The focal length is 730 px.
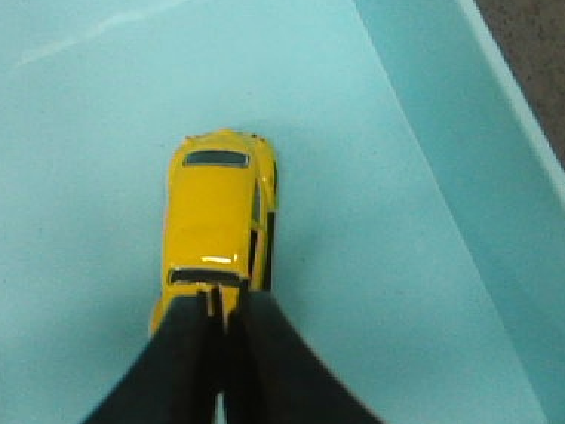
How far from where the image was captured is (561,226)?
0.717 feet

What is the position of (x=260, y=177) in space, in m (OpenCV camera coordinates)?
(-0.009, -0.014, 0.299)

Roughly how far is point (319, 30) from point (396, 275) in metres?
0.12

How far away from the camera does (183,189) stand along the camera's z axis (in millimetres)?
286

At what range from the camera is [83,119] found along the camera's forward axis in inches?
13.36

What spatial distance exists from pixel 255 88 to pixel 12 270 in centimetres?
14.0

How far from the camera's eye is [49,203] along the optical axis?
330mm

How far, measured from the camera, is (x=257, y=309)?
4.58 inches

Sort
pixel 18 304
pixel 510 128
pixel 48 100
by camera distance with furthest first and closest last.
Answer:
pixel 48 100, pixel 18 304, pixel 510 128

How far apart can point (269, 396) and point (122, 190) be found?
10.03 inches

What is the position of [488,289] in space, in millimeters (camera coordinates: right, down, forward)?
(83, 31, 305)

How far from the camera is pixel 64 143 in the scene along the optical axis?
33.7 cm

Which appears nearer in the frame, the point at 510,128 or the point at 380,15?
the point at 510,128

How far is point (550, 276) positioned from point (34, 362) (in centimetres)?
21.0

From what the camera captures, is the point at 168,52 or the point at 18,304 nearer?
the point at 18,304

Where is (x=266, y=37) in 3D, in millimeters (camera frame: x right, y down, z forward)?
(-8, -83, 344)

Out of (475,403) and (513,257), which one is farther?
(475,403)

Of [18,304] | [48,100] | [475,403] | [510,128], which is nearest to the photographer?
[510,128]

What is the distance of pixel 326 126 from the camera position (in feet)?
1.08

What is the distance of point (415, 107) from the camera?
0.31 meters

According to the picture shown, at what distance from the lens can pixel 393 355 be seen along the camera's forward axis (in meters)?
0.30

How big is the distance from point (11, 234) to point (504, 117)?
0.22 metres

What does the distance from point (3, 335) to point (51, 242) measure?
45 millimetres
